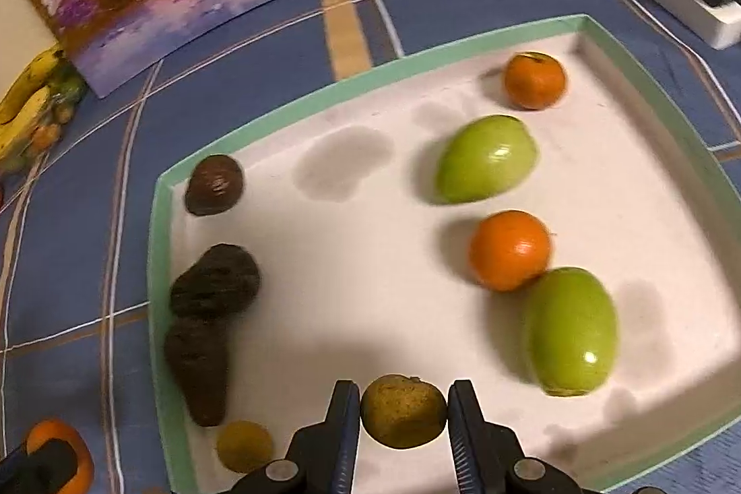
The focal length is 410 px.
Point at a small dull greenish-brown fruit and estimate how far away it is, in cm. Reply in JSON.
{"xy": [402, 412], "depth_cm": 11.5}
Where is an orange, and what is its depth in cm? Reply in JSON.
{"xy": [510, 241], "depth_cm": 15.6}
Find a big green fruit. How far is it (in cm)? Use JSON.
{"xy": [570, 321], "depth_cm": 13.7}
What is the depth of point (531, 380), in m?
0.166
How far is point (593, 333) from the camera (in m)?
0.134
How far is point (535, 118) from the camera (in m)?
0.209
